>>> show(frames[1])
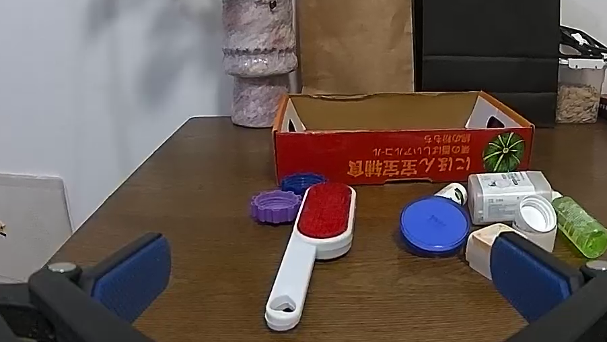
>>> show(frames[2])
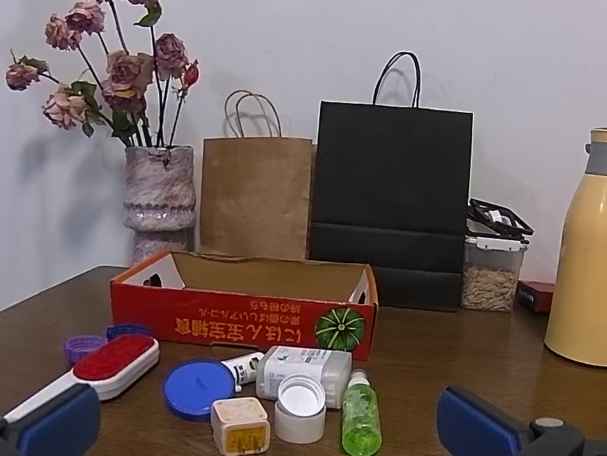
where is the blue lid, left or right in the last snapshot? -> Left
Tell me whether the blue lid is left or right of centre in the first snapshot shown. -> Right
